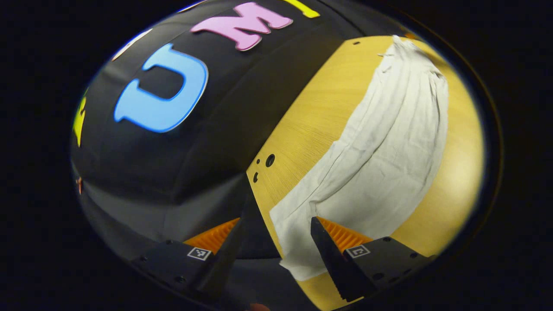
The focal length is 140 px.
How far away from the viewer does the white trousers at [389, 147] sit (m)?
0.181 meters or so.
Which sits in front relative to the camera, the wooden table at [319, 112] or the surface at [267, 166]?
The nearer one is the wooden table at [319, 112].
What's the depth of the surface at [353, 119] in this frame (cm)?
Looks like 27.5 centimeters.
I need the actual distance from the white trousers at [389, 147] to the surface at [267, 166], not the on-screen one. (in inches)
Somewhere around 15.9 inches.
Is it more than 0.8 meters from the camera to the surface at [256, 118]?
No.
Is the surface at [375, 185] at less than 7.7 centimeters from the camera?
No.
